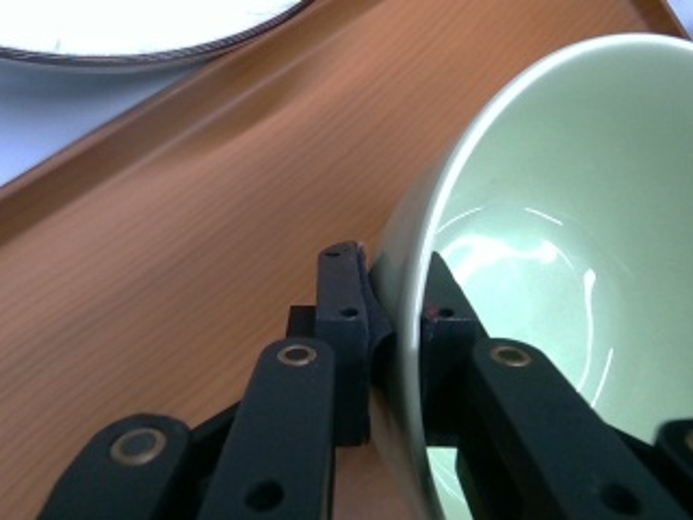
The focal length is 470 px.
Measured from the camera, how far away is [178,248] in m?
0.13

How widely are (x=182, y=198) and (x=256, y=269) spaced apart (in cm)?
2.9

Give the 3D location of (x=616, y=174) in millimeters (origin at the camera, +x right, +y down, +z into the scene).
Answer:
(68, -22, 120)

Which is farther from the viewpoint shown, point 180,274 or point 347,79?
point 347,79

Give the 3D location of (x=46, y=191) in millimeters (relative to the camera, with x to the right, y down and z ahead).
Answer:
(-73, -17, 111)

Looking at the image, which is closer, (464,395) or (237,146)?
(464,395)

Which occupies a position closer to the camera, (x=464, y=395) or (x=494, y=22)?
(x=464, y=395)

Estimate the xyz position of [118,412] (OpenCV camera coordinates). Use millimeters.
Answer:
(-57, 38, 115)

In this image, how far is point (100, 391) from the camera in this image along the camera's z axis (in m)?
0.11

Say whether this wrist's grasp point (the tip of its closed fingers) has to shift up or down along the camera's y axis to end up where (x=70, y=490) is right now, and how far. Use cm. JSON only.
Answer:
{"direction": "down", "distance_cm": 1.7}

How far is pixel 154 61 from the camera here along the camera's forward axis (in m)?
0.11

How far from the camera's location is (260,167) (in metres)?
0.14

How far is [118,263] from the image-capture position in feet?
0.40

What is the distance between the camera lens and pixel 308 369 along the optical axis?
6.7 centimetres

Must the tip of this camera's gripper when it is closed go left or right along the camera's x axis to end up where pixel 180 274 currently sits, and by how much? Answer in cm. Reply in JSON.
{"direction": "left", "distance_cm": 5.1}

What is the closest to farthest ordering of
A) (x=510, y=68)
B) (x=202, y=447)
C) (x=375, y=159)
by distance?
(x=202, y=447) → (x=375, y=159) → (x=510, y=68)

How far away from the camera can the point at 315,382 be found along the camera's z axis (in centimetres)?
6.5

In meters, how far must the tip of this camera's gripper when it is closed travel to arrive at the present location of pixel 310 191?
0.05

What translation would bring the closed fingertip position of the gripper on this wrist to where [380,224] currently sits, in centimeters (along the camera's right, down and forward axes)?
(0.6, -1.9, 4.3)

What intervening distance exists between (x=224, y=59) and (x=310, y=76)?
3.3 cm

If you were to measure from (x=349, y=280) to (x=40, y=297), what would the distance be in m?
0.08

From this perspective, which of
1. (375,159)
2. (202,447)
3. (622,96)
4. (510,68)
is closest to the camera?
(202,447)

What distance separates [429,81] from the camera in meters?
0.18

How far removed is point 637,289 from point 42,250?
0.537 ft

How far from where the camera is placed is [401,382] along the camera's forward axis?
0.242ft

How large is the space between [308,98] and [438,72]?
0.06m
